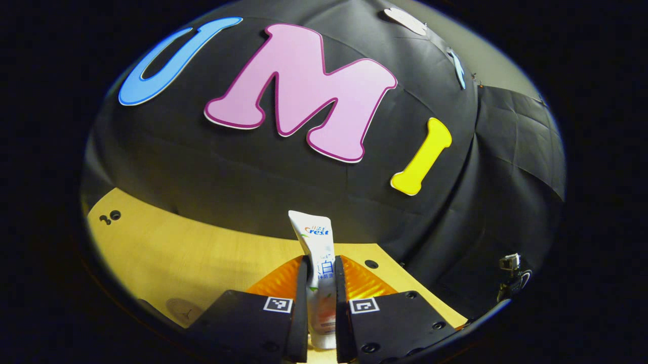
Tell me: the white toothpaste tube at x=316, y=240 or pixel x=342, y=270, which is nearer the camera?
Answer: pixel x=342, y=270
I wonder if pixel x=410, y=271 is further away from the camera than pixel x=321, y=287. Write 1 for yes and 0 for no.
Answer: 1
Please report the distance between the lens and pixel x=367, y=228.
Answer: 0.539 m
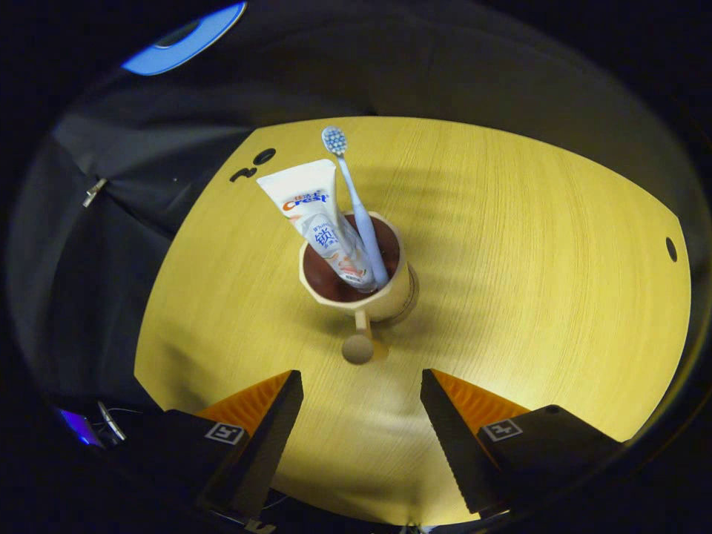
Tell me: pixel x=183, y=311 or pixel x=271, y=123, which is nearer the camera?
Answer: pixel x=183, y=311
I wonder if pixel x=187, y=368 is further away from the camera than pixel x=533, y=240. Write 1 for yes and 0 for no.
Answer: 1
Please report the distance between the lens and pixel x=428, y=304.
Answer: 0.241 m
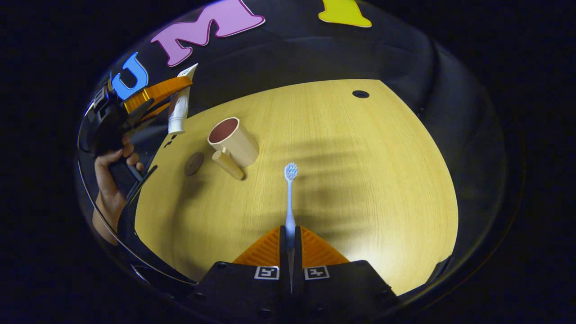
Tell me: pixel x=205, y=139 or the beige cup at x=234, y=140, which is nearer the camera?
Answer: the beige cup at x=234, y=140
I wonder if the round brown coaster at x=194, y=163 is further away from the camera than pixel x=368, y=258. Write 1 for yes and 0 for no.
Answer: 1
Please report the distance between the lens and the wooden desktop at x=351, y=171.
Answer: 0.255 m
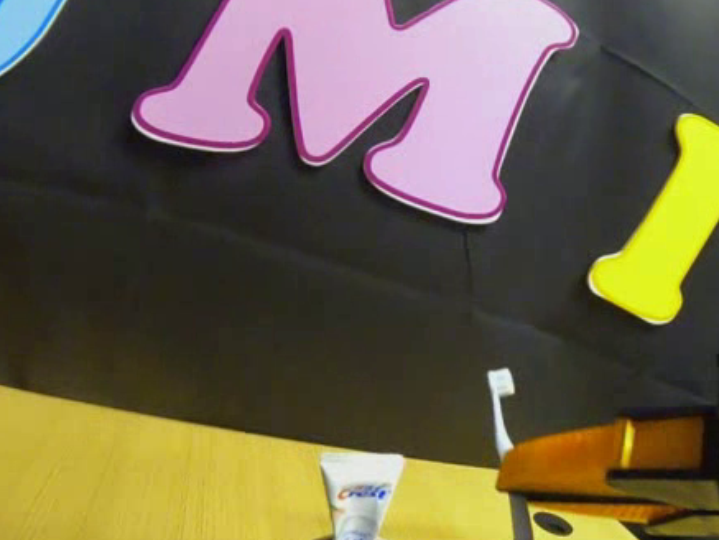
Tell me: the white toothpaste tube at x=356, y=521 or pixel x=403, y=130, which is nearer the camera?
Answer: the white toothpaste tube at x=356, y=521
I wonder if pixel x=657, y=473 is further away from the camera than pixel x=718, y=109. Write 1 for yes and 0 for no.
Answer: 0
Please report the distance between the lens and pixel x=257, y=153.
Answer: 0.459 m
